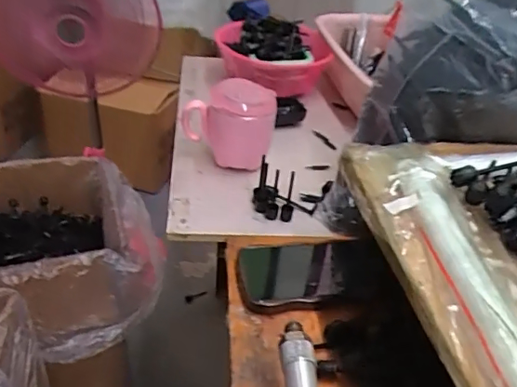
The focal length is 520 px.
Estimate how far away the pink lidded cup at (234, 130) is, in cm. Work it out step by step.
Endpoints: (180, 122), (275, 122)
Real size ≈ 11.8 cm
Size in the image = 275 - 180 = 95 px
Depth = focal length * real size / size in the image = 520 * 11.8 / 95 = 64.6 cm
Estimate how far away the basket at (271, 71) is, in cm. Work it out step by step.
Endpoints: (218, 49), (333, 55)
Real size ≈ 18.6 cm
Size in the image = sqrt((333 - 218)^2 + (55 - 49)^2) = 115 px
Depth = focal length * real size / size in the image = 520 * 18.6 / 115 = 84.1 cm
